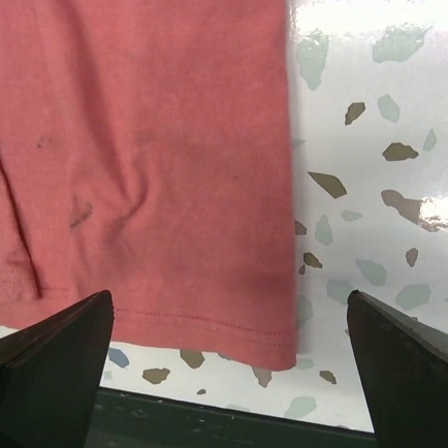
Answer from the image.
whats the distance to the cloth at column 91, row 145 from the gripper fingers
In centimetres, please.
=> 10.9 cm
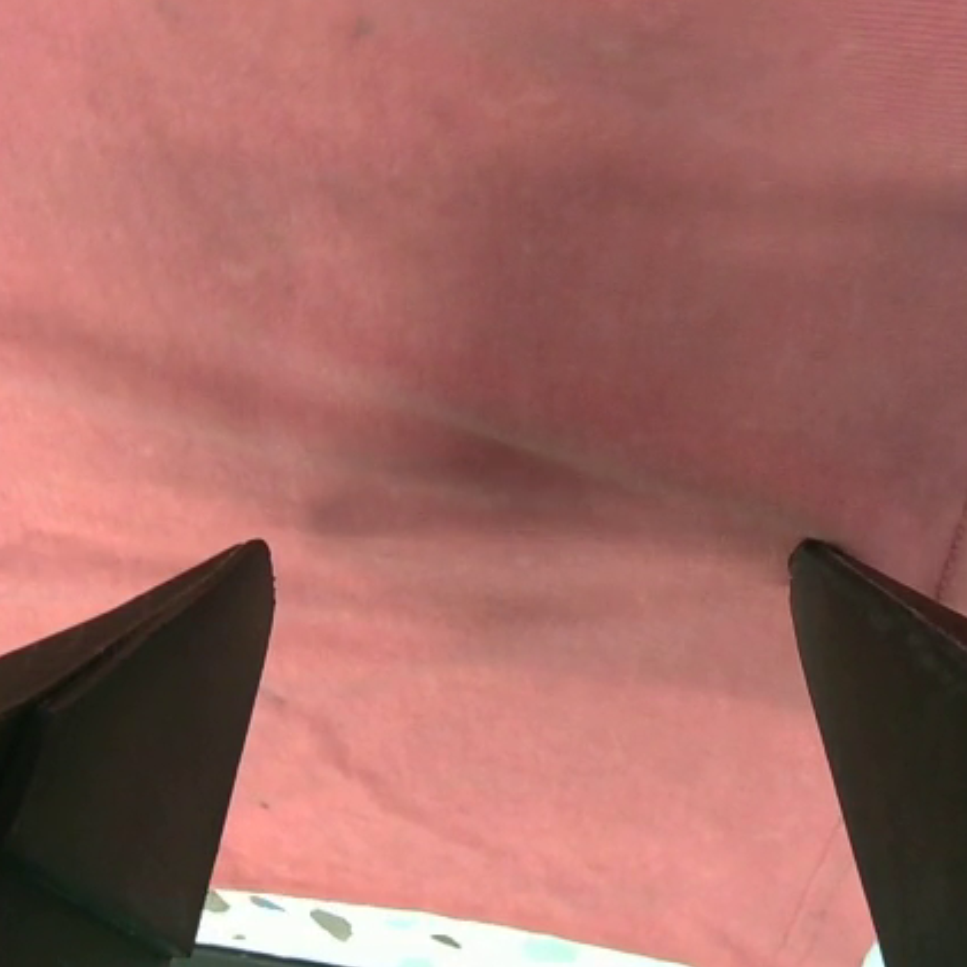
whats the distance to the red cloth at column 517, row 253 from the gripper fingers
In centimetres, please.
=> 5.0 cm
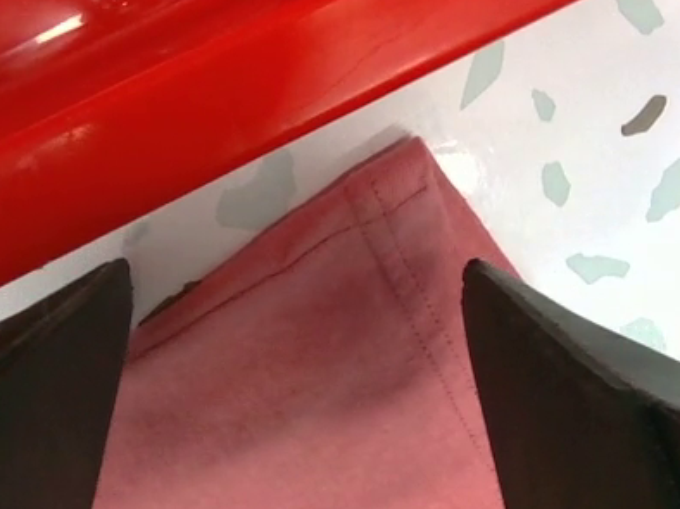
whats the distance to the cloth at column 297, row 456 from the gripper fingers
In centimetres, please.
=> 5.1 cm
